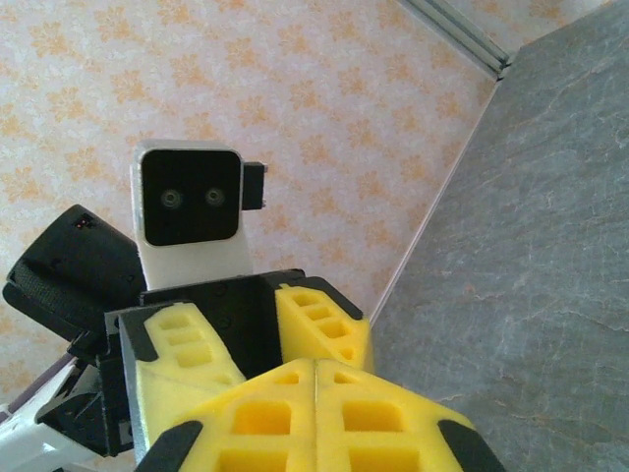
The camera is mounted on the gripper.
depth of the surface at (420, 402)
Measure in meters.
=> About 0.070 m
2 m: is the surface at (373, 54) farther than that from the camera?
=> No
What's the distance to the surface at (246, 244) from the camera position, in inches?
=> About 7.3 in
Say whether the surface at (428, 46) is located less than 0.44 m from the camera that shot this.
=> No
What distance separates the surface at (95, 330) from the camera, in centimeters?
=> About 22.7 cm
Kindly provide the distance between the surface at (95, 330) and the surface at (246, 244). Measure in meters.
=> About 0.119 m
